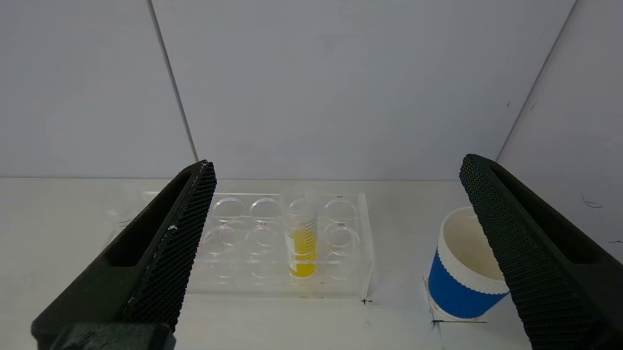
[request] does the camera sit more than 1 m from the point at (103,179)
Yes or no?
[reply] no
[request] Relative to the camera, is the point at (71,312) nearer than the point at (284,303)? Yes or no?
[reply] yes
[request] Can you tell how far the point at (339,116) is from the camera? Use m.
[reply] approx. 0.388 m
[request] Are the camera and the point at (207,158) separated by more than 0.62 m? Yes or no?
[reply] no
